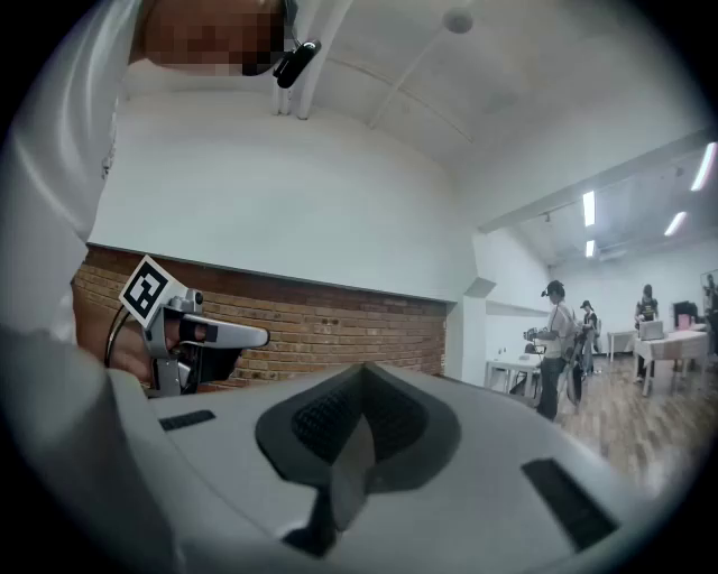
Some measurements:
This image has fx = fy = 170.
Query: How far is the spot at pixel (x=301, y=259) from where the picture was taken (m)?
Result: About 0.88 meters.
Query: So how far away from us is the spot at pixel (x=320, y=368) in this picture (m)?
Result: About 0.96 meters.
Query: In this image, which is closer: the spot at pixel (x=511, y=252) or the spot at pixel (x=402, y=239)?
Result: The spot at pixel (x=402, y=239).
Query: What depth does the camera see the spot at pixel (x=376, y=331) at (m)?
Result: About 1.17 meters.
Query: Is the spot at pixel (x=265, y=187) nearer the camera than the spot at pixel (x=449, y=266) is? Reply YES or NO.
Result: YES.
